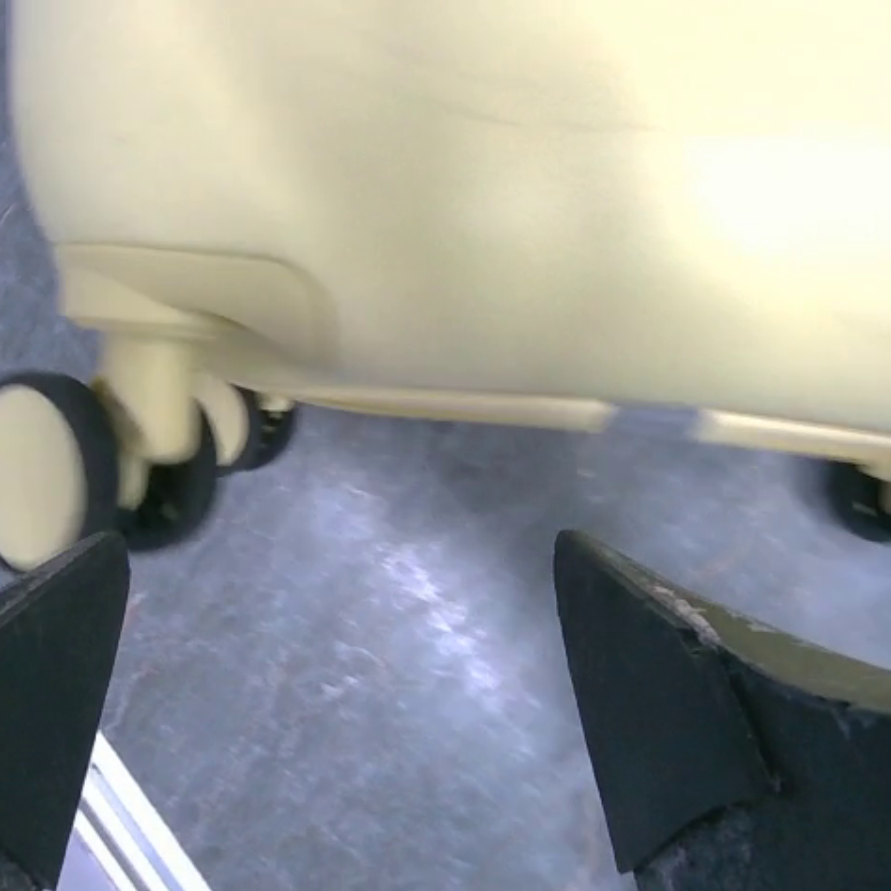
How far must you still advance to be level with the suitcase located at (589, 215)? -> 4.7 centimeters
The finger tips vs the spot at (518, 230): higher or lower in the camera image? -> Lower
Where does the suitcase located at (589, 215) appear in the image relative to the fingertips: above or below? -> Above
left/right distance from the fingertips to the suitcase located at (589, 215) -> Right 5.1 centimeters
